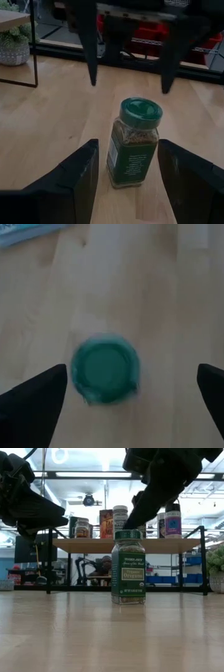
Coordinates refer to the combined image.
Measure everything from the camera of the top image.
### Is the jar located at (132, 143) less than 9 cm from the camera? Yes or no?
no

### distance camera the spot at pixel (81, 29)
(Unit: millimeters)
186

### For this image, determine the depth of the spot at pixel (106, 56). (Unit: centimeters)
60.5

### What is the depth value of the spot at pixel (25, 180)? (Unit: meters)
0.237

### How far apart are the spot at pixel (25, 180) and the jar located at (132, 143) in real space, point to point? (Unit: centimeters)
13.8

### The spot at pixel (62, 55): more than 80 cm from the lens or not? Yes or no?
no

